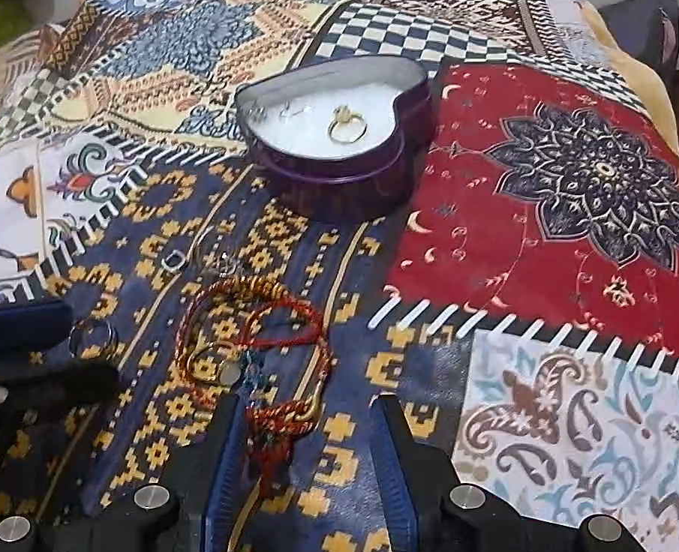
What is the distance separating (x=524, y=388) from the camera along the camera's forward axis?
0.435 feet

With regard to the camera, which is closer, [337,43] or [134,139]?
[134,139]

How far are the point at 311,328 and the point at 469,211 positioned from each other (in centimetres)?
8.5

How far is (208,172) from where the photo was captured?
0.775 ft

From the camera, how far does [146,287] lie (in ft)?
0.614

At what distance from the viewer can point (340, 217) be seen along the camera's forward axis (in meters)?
0.196

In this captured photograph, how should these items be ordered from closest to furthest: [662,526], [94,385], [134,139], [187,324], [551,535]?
1. [551,535]
2. [662,526]
3. [94,385]
4. [187,324]
5. [134,139]

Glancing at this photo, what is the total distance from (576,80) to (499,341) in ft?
0.828

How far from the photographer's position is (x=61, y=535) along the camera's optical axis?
57mm

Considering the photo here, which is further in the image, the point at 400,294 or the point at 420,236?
the point at 420,236

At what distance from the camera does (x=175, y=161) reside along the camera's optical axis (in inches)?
9.82

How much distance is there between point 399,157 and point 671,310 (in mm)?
129

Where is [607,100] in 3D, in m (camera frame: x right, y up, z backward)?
(0.179, 0.117, -0.254)

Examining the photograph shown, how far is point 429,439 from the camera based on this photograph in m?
0.131

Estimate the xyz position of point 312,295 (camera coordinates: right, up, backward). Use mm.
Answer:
(-10, -7, -172)

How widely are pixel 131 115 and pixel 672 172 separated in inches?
12.96

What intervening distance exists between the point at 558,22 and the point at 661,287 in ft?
1.368

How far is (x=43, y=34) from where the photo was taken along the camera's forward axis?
821 millimetres

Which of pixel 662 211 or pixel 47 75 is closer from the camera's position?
pixel 662 211

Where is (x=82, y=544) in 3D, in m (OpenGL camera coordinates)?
(-0.041, -0.044, -0.057)

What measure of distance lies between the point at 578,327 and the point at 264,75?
24.3 centimetres

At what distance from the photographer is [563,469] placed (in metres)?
0.116

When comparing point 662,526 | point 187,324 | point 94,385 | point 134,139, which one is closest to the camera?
point 662,526
